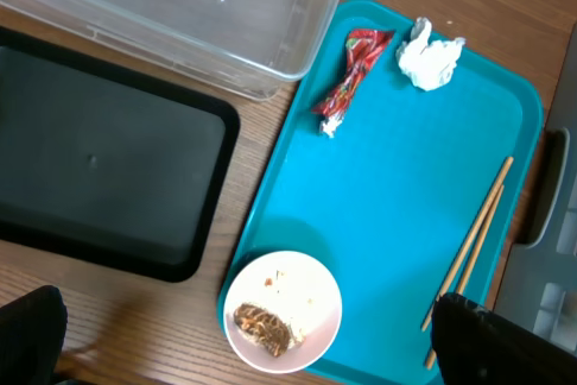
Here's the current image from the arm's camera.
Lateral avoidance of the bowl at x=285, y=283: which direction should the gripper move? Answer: Left
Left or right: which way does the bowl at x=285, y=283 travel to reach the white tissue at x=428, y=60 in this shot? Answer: Right
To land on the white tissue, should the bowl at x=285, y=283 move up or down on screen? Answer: Up
